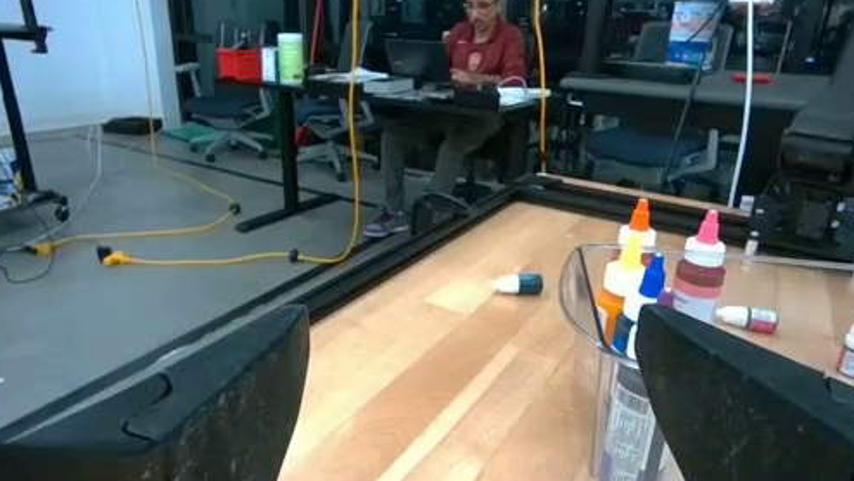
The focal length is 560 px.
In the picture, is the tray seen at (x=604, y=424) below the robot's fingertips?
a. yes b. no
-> a
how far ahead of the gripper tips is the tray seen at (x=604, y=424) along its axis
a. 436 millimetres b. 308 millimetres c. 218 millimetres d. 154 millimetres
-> d
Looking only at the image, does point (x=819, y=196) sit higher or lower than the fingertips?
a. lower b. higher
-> b
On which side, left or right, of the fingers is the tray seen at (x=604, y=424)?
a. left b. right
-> b
